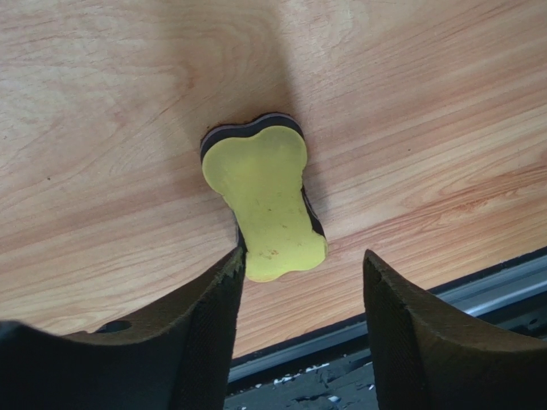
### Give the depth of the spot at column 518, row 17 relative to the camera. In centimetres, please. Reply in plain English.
The camera sees the spot at column 518, row 17 at a depth of 13 cm.

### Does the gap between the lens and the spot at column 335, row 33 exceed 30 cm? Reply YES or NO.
NO

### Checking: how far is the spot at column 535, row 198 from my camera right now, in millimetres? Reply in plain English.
From the viewpoint of this photo, the spot at column 535, row 198 is 192 mm away.

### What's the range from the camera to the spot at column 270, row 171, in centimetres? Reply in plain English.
The spot at column 270, row 171 is at a depth of 13 cm.

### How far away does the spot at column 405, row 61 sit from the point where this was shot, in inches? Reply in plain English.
The camera sees the spot at column 405, row 61 at a depth of 5 in.

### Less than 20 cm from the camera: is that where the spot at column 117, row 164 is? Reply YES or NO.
YES

